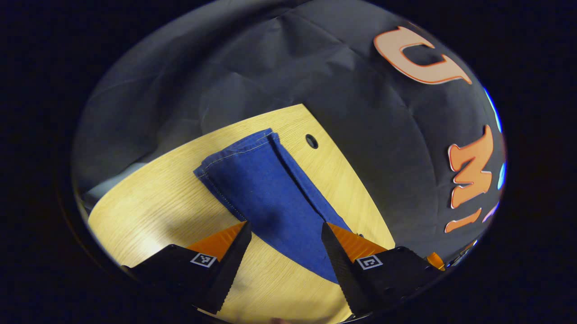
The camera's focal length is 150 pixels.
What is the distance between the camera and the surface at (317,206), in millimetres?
337mm

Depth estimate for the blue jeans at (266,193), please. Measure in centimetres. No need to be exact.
26cm

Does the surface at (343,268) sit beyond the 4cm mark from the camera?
Yes

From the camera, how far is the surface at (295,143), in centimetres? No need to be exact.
41cm

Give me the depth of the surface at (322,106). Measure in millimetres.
520mm

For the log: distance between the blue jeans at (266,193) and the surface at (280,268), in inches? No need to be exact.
7in

